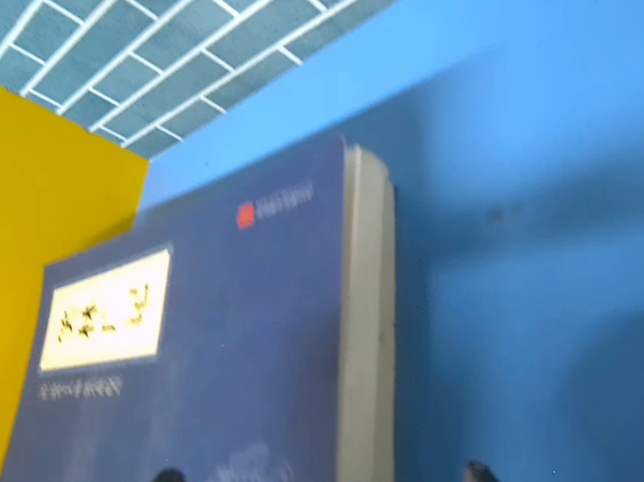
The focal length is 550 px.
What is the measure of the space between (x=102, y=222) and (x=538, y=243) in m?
0.237

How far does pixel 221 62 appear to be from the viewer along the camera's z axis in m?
0.509

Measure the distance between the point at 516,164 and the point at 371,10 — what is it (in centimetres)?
31.7

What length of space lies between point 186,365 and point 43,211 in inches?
6.26

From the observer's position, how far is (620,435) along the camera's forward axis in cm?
11.1

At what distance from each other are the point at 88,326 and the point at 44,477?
0.051 metres

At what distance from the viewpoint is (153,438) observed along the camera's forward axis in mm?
166

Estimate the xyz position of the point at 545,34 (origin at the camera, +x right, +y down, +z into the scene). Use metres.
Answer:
(0.062, -0.054, 0.151)

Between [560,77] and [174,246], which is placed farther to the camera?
[174,246]

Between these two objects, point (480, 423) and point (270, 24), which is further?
point (270, 24)

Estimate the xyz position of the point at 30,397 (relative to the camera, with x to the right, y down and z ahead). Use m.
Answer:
(-0.123, 0.060, 0.241)

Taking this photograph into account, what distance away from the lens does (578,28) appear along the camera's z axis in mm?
144

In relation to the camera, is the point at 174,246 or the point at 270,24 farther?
the point at 270,24

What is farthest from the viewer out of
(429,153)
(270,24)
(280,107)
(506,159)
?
(270,24)

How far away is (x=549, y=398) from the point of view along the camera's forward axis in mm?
122

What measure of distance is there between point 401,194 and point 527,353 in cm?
6.1

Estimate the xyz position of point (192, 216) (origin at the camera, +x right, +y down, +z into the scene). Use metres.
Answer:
(-0.043, -0.008, 0.185)

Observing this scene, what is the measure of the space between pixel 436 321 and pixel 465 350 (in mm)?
11

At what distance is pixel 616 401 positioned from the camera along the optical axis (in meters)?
0.113

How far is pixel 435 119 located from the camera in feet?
0.559

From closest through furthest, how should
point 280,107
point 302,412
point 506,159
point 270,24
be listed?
point 302,412 < point 506,159 < point 280,107 < point 270,24

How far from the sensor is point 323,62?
225mm

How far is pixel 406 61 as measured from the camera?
7.43 inches
